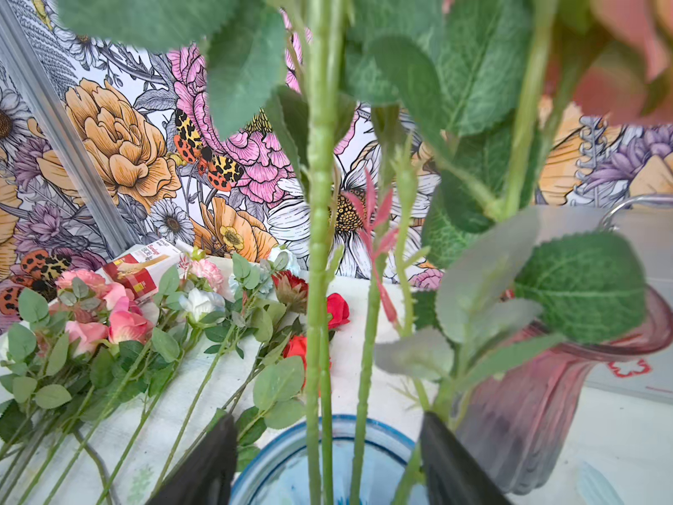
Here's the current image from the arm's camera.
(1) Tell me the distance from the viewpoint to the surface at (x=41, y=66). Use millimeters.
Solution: Its depth is about 542 millimeters.
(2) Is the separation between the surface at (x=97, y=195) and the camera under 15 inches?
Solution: no
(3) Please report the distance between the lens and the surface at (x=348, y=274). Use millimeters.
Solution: Depth: 603 millimeters.
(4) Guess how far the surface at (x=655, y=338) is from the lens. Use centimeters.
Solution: Maybe 16.6 centimeters.
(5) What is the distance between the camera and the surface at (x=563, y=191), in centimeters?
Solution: Roughly 41.2 centimeters.
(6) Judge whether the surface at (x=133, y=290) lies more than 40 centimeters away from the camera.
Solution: yes
